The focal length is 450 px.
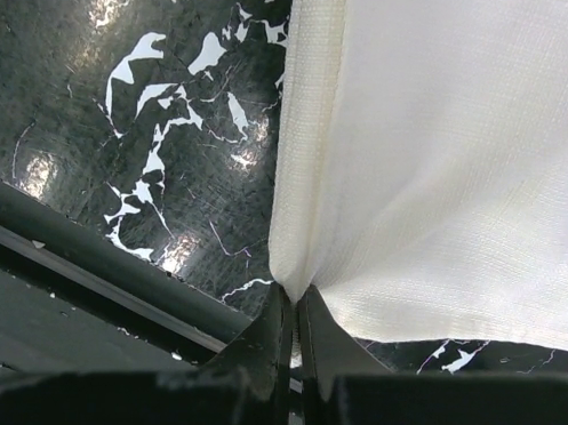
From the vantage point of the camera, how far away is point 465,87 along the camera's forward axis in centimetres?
13.7

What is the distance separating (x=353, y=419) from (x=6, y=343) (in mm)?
240

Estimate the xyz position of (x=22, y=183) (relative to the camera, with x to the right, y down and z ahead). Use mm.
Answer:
(-99, -11, 172)

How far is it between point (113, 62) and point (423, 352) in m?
0.172

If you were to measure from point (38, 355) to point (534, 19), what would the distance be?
25.1 centimetres

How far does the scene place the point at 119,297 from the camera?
0.203m

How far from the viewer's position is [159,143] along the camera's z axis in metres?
0.158

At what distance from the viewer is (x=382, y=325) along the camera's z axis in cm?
18.4

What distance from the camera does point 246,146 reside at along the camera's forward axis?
0.510 feet

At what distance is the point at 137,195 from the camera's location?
0.560ft

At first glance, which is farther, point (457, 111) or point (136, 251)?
point (136, 251)

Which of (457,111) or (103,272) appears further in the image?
(103,272)

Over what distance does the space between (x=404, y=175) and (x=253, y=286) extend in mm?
79

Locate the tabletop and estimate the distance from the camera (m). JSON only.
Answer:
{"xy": [70, 93], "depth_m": 0.152}

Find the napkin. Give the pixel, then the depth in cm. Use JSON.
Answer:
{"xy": [480, 127], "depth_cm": 14.3}

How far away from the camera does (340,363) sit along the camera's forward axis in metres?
0.080

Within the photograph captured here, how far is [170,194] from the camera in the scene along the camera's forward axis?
0.554 feet

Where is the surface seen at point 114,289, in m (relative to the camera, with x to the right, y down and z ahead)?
(-0.076, 0.035, 0.201)
